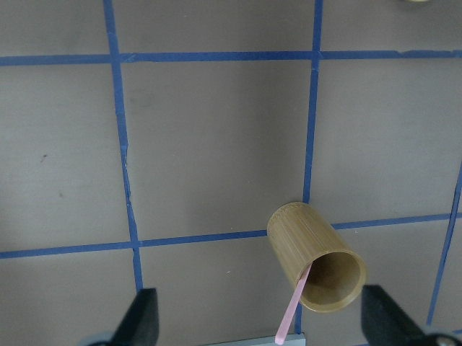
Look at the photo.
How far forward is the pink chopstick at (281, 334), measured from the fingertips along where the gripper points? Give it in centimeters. Looking down the gripper's axis, the fingertips are behind the pink chopstick at (281, 334) by 10.7 centimeters.
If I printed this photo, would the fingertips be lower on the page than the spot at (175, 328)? No.
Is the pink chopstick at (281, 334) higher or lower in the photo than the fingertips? In the photo, the pink chopstick at (281, 334) appears lower than the fingertips.
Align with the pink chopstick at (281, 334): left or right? Relative to my fingers, the pink chopstick at (281, 334) is on my right.
